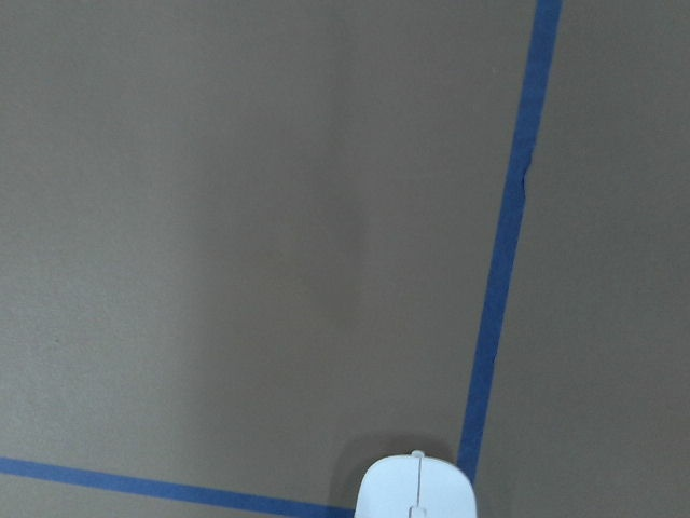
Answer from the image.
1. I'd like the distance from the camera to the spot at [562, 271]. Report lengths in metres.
Maybe 0.215 metres.
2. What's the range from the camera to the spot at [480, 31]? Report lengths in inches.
Around 7.8 inches.
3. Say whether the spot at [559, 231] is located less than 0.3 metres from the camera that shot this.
yes
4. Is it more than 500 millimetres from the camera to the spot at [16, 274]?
no
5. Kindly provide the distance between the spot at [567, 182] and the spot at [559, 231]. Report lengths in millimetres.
The distance is about 20 millimetres.
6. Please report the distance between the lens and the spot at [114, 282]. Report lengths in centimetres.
It's 23.5 centimetres away.
